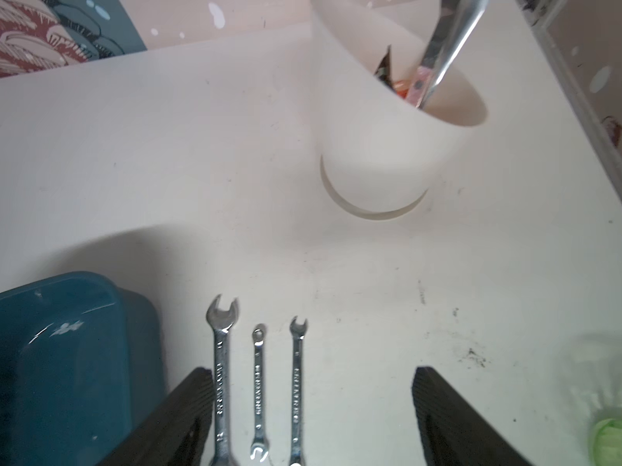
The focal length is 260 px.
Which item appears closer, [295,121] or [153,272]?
[153,272]

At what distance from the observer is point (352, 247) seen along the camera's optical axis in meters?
0.272

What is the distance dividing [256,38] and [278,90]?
0.313 ft

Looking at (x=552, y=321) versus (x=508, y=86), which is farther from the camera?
(x=508, y=86)

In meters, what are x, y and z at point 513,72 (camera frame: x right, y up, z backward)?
(0.257, 0.190, -0.334)

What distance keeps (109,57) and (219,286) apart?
404 mm

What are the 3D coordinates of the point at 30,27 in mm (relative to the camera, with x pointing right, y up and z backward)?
(-405, 276, -371)

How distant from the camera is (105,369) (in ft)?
0.799

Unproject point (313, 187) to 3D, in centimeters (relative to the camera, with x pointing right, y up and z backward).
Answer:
(0.3, 4.7, -29.3)

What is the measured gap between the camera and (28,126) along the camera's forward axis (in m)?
0.337

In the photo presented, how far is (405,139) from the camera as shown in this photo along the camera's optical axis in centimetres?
16.1

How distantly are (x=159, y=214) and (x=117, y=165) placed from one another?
89 millimetres

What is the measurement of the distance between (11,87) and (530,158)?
0.677 meters

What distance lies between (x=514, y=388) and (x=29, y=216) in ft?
1.728

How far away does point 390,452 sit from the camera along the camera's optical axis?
219 mm

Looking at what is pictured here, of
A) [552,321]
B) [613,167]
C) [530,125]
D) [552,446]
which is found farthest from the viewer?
[613,167]

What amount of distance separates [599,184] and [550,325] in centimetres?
16.2

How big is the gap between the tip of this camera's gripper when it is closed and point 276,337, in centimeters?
16.2

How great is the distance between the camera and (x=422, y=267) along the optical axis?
0.264 m

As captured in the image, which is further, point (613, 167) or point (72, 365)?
point (613, 167)

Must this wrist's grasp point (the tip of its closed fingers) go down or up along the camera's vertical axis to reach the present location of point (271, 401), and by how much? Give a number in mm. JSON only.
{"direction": "down", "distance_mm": 90}

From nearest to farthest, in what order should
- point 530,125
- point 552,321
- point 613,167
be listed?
point 552,321 < point 530,125 < point 613,167

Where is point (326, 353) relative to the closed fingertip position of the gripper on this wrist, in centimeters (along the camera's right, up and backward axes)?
(1.4, -5.4, -14.7)

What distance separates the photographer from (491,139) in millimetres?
306

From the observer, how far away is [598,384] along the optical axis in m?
0.229

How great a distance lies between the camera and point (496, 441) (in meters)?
0.062

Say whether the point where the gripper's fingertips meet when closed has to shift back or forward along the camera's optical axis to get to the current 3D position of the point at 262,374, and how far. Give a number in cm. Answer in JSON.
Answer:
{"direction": "forward", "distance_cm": 14.4}
